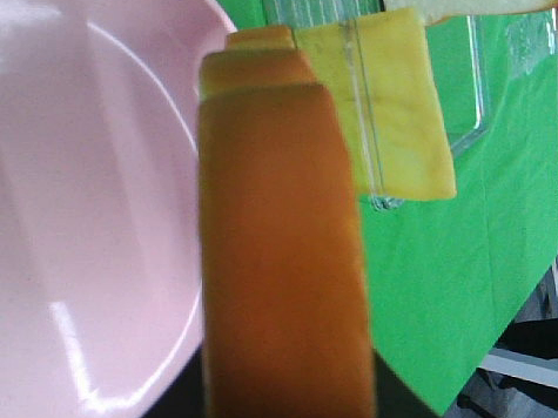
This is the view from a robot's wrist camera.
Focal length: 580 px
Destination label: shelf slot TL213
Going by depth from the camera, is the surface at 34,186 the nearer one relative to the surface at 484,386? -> yes
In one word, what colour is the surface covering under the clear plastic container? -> Green
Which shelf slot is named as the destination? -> The destination is shelf slot TL213.
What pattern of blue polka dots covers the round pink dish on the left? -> The pink dish has no blue polka dots; it is plain.
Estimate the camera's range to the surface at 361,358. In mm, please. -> 66 mm
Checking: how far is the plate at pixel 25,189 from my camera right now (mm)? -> 184 mm
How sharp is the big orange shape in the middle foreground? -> Blurry and out of focus
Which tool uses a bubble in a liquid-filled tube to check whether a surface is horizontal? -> A spirit level
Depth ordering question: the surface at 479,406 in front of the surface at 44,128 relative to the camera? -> no
